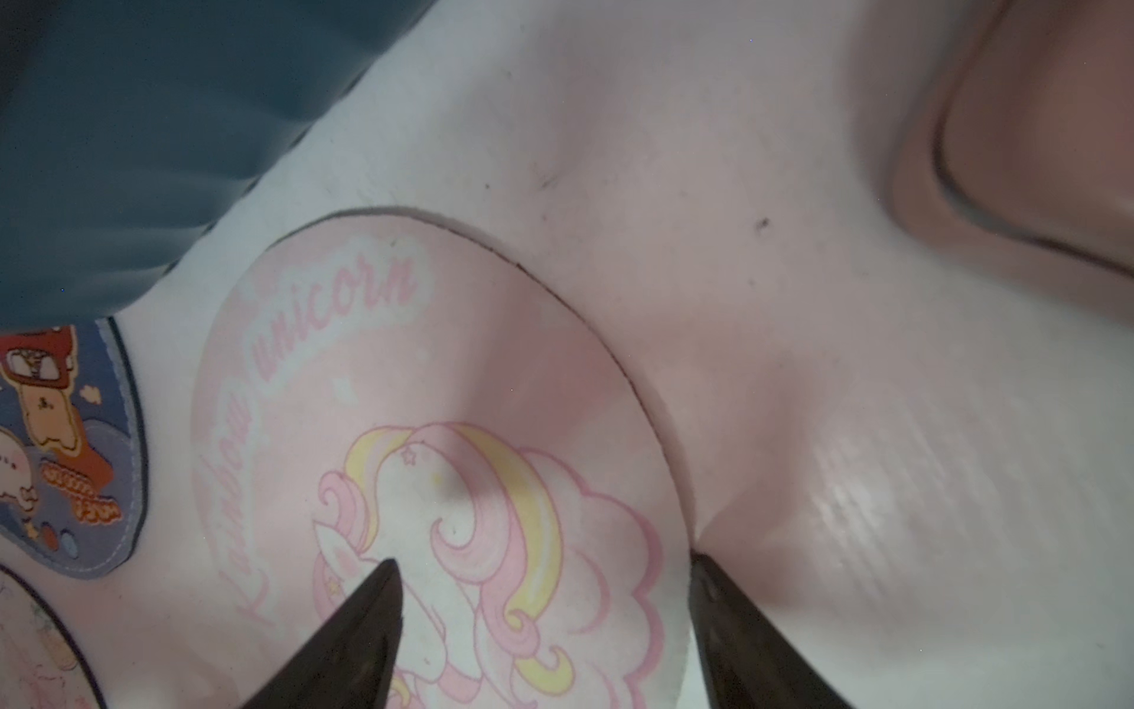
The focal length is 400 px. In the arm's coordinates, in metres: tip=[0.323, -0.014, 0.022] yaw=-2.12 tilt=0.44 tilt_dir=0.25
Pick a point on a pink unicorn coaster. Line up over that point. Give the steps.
Pink unicorn coaster: at (419, 419)
Where the gripper would land: (564, 552)
Offset right in the picture ≈ -0.043 m
Offset up in the picture ≈ 0.029 m
Picture right, in the arm's axes = (cos(yaw), sin(yaw)) = (cos(-2.12), sin(-2.12)) = (-0.522, -0.853)
Picture up, in the arm's axes = (-sin(yaw), cos(yaw)) = (0.853, -0.522)
Move = offset right × picture right + offset up × picture up = -0.043 × (-0.522, -0.853) + 0.029 × (0.853, -0.522) = (0.047, 0.022) m
New position = tip + move = (0.323, -0.014) + (0.047, 0.022) = (0.370, 0.008) m
Length of the move = √(0.047² + 0.022²) = 0.052 m
Lined up to begin with (within 0.02 m)? 0.052 ≥ 0.02, so no
